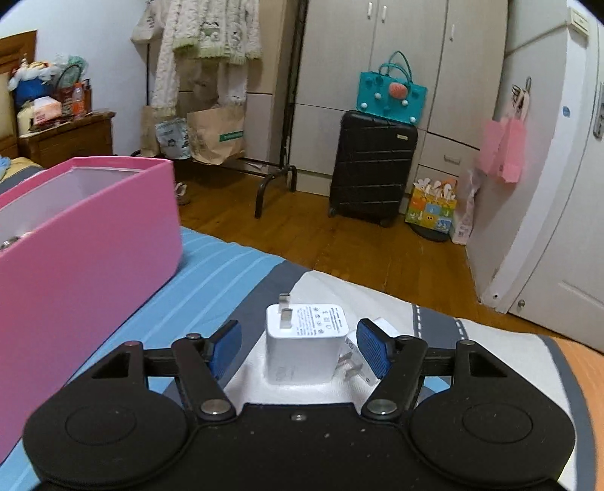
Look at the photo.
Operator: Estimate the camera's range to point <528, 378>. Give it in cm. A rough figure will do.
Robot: 19 cm.
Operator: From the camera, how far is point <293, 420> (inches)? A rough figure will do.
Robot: 2 in.
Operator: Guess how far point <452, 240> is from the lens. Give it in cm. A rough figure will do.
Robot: 135 cm.
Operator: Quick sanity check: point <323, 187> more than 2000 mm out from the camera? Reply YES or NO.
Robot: NO.
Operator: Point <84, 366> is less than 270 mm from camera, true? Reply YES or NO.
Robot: YES.
